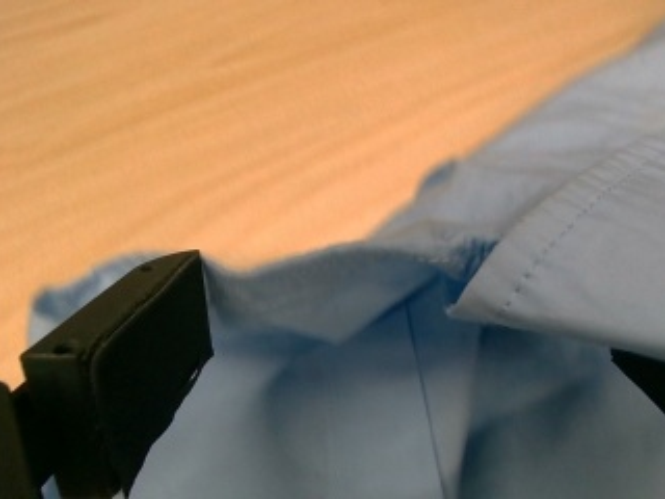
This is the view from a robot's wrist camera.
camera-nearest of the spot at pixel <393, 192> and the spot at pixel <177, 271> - The spot at pixel <177, 271>.
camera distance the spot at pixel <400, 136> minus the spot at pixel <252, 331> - 0.04 meters.
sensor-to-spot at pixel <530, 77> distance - 0.15 meters.
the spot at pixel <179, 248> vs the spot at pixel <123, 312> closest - The spot at pixel <123, 312>.
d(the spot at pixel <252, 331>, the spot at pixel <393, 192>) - 0.06 meters.
